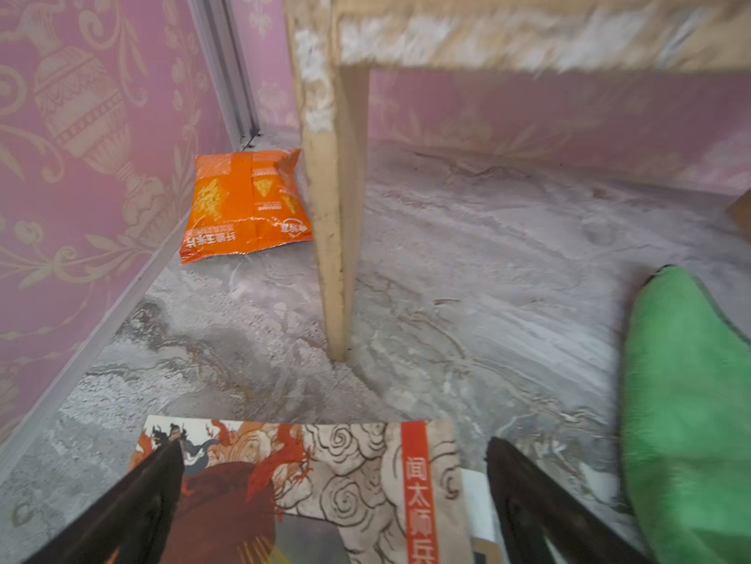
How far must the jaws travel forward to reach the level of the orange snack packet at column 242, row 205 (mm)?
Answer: 240
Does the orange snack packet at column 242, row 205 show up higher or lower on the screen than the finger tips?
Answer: higher
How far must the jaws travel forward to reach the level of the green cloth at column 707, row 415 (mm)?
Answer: 86
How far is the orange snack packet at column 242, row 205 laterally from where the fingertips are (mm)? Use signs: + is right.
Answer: -88
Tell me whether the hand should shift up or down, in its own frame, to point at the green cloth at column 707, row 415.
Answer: down
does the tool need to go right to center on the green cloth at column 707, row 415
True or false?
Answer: true
